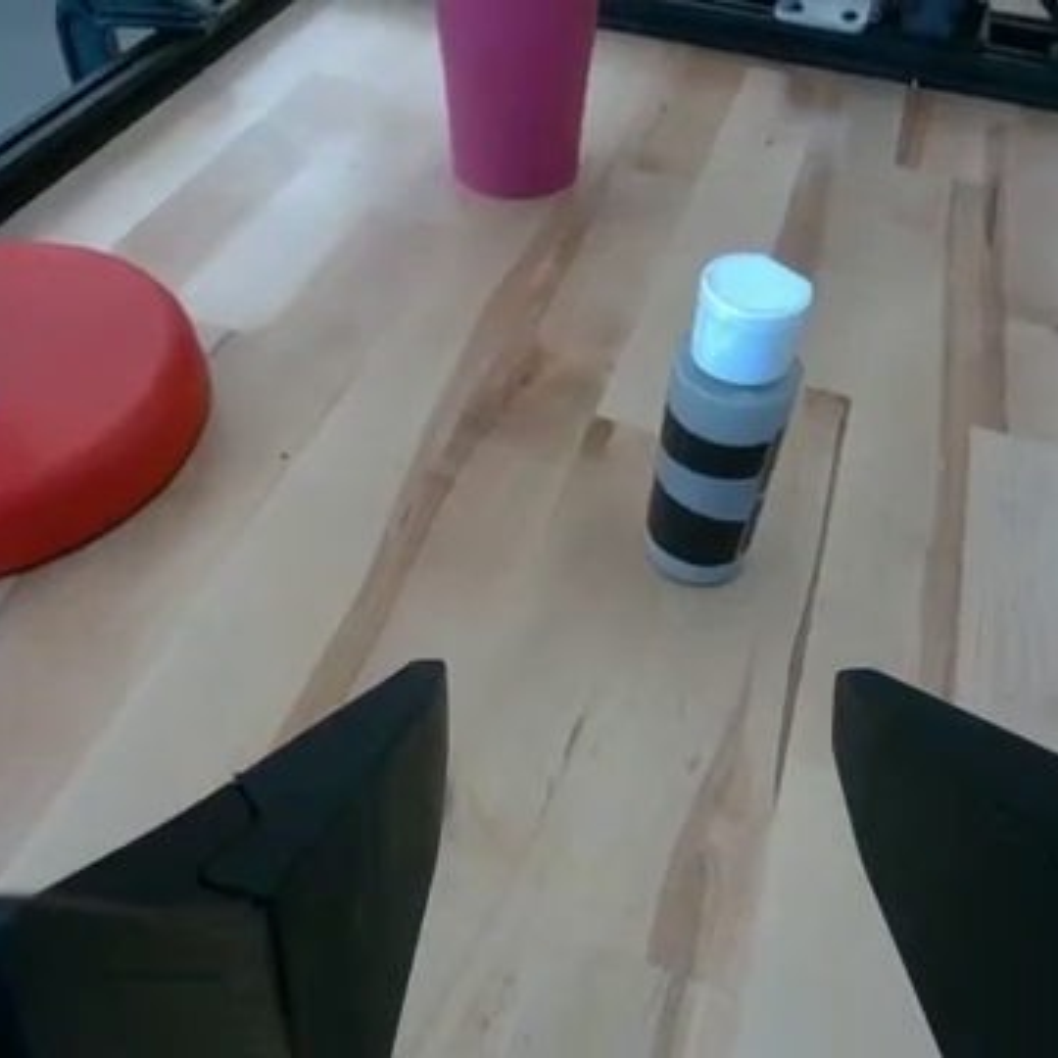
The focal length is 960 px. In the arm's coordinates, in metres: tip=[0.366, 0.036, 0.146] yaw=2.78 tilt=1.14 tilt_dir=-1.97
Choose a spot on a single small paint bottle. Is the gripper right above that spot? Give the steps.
Single small paint bottle: at (727, 427)
Spot straight below the gripper: below the image
Error right in the image ≈ 0.037 m
Error up in the image ≈ 0.128 m
Image right, in the arm's axes = (cos(yaw), sin(yaw)) = (cos(2.78), sin(2.78)) = (-0.935, 0.354)
Image up, in the arm's axes = (-sin(yaw), cos(yaw)) = (-0.354, -0.935)
Move = error right × image right + error up × image up = 0.037 × (-0.935, 0.354) + 0.128 × (-0.354, -0.935) = (-0.080, -0.107) m
Target = tip + move = (0.366, 0.036) + (-0.080, -0.107) = (0.286, -0.071) m
Distance to move = √((-0.080)² + (-0.107)²) = 0.134 m
Lined up (within 0.02 m)? 0.134 ≥ 0.02, so no
